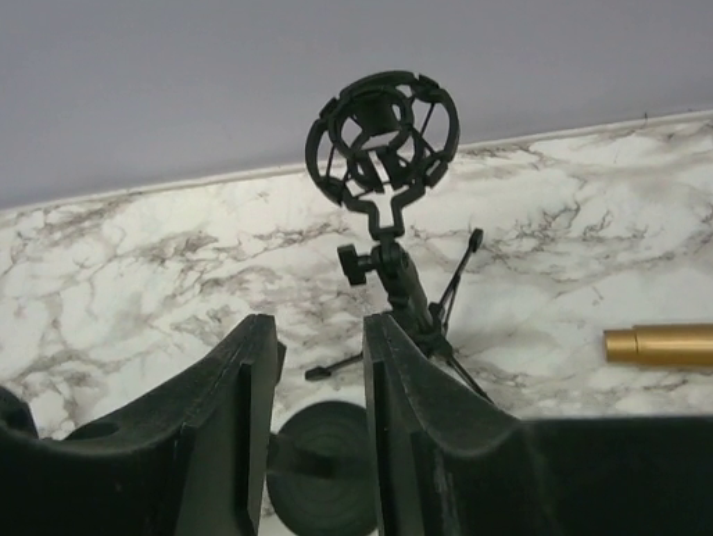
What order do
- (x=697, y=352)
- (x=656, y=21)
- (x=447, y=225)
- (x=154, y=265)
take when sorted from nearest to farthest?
(x=697, y=352) < (x=656, y=21) < (x=447, y=225) < (x=154, y=265)

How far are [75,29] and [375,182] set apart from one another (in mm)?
302

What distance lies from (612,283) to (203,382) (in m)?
0.42

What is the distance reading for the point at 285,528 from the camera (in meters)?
0.43

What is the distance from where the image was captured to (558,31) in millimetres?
420

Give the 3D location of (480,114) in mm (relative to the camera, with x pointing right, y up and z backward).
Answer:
(116, 143, -509)

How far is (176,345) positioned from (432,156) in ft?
1.11

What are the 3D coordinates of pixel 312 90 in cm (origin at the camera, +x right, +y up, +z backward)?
(-4.0, 16.0, -49.0)

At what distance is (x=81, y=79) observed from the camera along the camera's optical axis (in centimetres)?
48.3

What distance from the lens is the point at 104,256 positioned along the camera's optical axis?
604 mm

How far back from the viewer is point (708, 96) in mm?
478

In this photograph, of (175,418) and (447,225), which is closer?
(175,418)

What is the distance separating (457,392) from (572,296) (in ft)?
1.29

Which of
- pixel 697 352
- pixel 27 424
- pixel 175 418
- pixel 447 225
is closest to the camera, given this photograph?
pixel 175 418

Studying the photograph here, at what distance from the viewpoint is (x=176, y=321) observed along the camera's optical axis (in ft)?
1.78

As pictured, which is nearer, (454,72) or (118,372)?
(454,72)

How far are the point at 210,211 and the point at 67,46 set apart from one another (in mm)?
208

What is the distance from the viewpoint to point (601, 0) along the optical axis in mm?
394

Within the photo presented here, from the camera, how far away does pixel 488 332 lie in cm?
45.5

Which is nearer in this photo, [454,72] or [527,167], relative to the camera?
[454,72]

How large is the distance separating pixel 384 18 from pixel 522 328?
0.27 m

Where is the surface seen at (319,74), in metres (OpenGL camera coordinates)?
(-0.032, 0.169, -0.469)

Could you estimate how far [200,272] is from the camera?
55.9 cm
